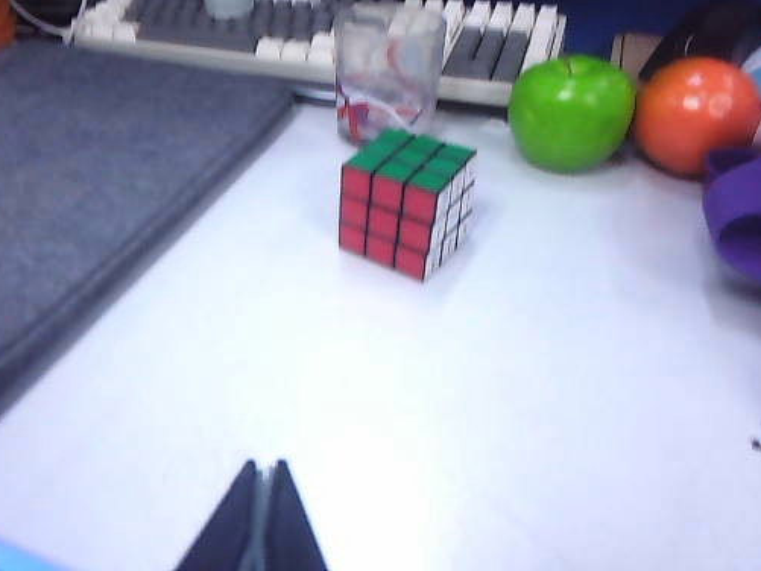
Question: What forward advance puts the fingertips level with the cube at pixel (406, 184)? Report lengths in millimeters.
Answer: 242 millimeters

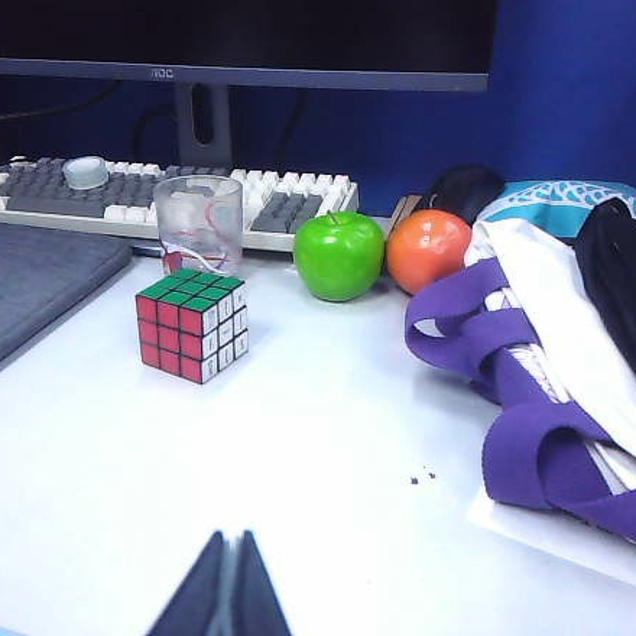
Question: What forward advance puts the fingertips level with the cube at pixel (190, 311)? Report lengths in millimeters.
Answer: 298 millimeters

